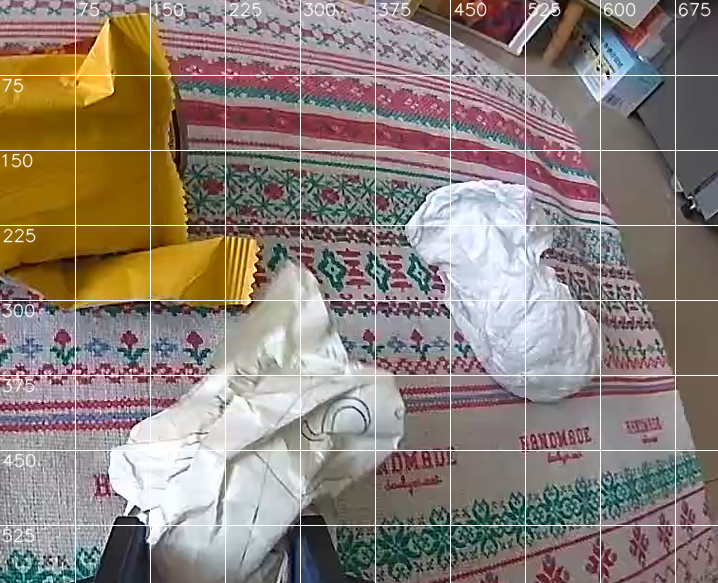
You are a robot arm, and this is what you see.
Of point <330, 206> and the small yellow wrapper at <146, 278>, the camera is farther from point <330, 206>.
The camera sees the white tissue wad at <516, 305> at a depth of twenty centimetres.
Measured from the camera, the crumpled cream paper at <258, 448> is ten centimetres away.
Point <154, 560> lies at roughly nine centimetres from the camera.
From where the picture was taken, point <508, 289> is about twenty centimetres away.
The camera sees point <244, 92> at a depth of twenty-four centimetres.
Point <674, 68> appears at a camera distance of one hundred thirty-six centimetres.
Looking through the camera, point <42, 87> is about thirteen centimetres away.
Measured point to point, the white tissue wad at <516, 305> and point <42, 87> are sixteen centimetres apart.
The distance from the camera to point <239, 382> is eleven centimetres.
